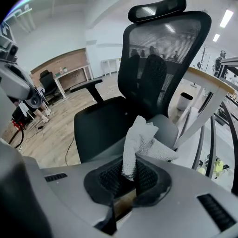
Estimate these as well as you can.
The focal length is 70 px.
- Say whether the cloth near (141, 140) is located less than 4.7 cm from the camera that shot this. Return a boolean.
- False
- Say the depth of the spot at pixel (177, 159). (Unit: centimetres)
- ~45.5 cm.
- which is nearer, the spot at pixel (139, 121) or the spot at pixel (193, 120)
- The spot at pixel (139, 121).
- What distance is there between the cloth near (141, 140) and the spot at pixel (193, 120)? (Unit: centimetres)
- ~117.2 cm.
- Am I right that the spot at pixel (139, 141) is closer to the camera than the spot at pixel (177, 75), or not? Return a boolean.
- True
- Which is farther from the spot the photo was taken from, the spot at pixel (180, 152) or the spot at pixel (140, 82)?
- The spot at pixel (180, 152).
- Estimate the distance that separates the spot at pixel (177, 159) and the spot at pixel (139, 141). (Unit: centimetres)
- ~70.2 cm.
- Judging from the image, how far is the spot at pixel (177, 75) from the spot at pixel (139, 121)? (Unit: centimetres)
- ~23.6 cm.
